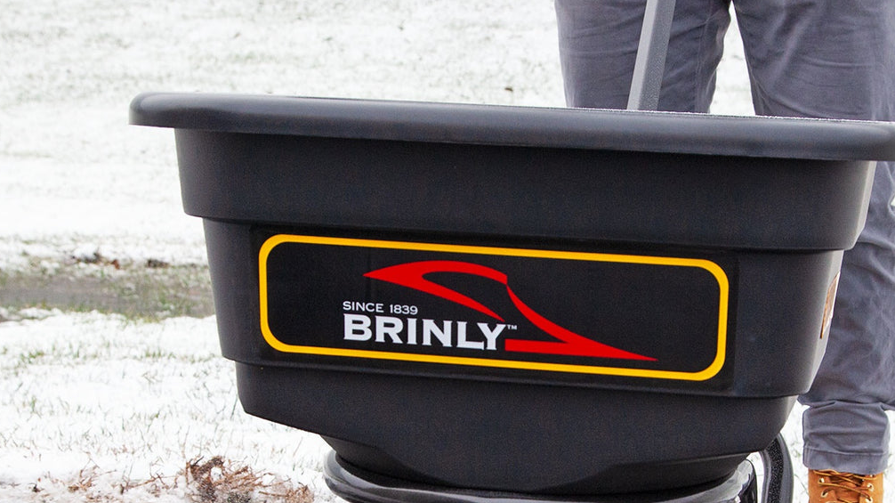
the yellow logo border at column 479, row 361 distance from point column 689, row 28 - 3.0 ft
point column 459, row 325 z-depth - 5.0 ft
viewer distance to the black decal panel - 5.0 ft
